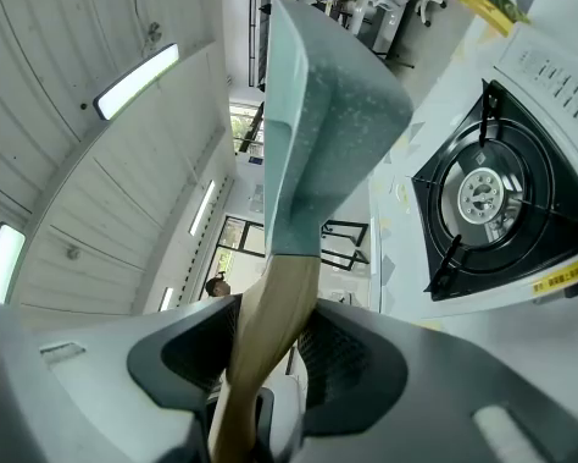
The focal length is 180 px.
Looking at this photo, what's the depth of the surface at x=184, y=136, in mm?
Somewhere near 2553 mm.
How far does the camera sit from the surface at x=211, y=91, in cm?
281.6 cm.
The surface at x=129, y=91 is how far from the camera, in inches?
37.1 in.
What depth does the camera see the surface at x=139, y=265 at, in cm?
It's about 225.8 cm away.
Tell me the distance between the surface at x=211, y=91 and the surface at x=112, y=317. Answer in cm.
414.2 cm or so.
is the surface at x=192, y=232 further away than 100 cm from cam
Yes
